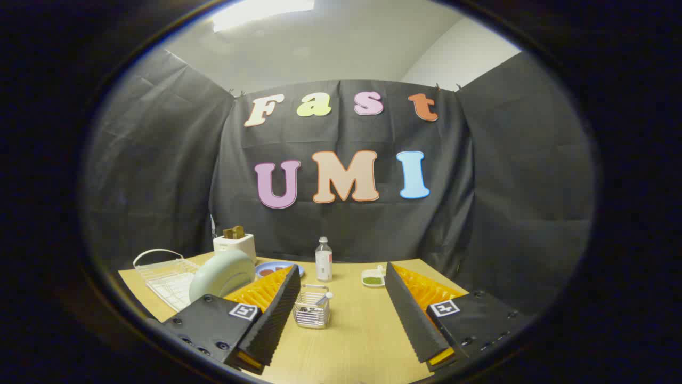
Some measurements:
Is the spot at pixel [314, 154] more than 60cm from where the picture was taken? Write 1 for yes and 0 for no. 1
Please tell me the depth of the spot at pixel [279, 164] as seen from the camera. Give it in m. 0.973m
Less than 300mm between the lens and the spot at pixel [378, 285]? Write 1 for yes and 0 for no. 0
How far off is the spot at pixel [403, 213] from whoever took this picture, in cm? 88.5cm
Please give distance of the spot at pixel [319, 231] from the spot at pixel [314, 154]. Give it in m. 0.498m
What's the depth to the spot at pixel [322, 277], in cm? 55.8cm
